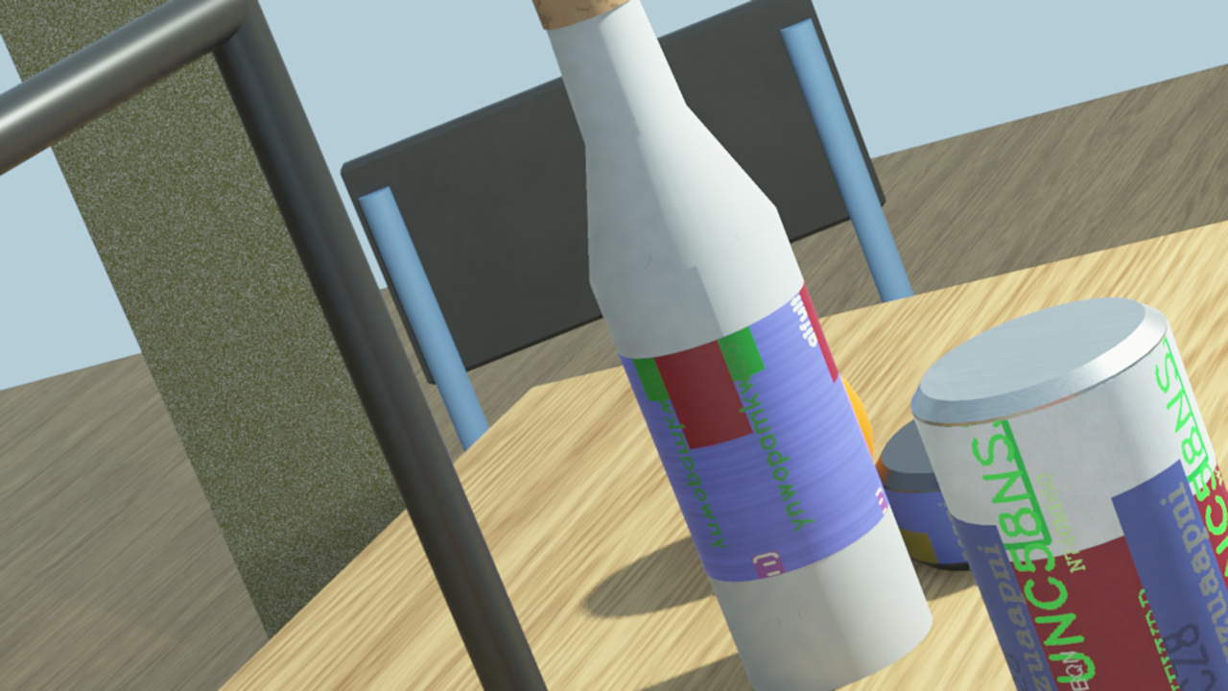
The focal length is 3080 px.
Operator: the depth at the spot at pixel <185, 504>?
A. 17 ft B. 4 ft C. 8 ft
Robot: A.
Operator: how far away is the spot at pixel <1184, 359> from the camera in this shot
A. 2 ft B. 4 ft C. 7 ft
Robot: B.
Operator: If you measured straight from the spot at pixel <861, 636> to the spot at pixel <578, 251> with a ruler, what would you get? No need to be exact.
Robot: 6 ft
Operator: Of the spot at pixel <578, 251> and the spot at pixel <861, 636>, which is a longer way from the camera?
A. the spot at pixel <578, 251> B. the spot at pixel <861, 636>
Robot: A.
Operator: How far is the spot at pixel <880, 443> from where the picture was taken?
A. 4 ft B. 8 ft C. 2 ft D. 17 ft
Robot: A.
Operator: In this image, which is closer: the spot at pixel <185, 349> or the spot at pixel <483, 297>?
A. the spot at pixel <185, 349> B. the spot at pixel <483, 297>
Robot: B.
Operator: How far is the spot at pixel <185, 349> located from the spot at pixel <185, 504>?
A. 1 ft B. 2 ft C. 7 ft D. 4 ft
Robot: D.
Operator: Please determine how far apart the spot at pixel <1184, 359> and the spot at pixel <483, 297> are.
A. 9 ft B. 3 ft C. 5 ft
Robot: C.
